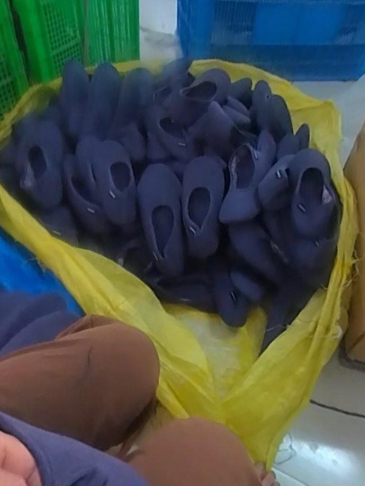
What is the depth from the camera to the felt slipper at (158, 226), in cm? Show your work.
Edges: (158, 163), (164, 274)
Physical span parallel to the image plane ≈ 28.1 cm
Span in the image = √((164 - 158)² + (274 - 163)²) = 111 px
Focal length ≈ 370 px
Distance = focal length × physical span / span in the image = 370 × 28.1 / 111 = 93.7 cm
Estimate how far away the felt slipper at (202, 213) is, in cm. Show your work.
Edges: (205, 156), (199, 259)
Physical span parallel to the image plane ≈ 25.4 cm
Span in the image = √((205 - 199)² + (259 - 156)²) = 103 px
Distance = focal length × physical span / span in the image = 370 × 25.4 / 103 = 91.2 cm
